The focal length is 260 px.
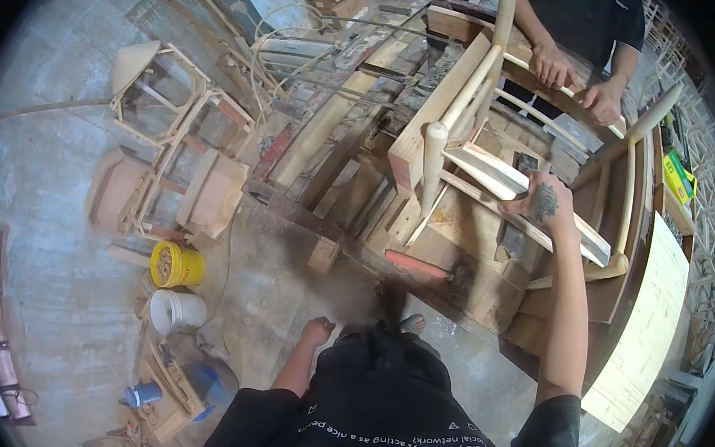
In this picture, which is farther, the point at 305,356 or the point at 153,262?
the point at 153,262

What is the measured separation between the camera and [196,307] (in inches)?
58.16

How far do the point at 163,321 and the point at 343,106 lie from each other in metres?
1.757

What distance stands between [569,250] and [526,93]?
2.939 ft

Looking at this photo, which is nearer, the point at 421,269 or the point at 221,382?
the point at 421,269

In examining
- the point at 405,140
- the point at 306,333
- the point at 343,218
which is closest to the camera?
the point at 405,140

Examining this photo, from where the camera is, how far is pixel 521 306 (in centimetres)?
69.8

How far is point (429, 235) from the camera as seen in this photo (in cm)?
81.6

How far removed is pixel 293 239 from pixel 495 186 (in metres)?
1.365

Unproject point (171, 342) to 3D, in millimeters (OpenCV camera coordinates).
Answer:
(-1310, 819, 1311)

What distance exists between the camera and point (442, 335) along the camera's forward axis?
123.9 centimetres

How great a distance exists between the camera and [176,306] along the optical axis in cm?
128.6

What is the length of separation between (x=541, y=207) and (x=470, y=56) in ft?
1.304

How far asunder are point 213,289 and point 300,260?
0.768 meters

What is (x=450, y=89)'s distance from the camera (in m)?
0.449

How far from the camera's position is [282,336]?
1.417m

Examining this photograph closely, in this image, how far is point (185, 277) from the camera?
58.72 inches

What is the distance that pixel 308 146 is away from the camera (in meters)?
0.616

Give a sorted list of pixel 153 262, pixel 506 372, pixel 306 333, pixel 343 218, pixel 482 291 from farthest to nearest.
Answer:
1. pixel 153 262
2. pixel 506 372
3. pixel 343 218
4. pixel 482 291
5. pixel 306 333

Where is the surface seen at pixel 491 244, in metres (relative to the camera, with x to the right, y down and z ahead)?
(0.445, 0.064, 0.768)

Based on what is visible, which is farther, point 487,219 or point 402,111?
point 487,219

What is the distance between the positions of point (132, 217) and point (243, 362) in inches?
49.36

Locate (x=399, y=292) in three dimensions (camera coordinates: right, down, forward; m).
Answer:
(0.217, 0.350, 1.274)
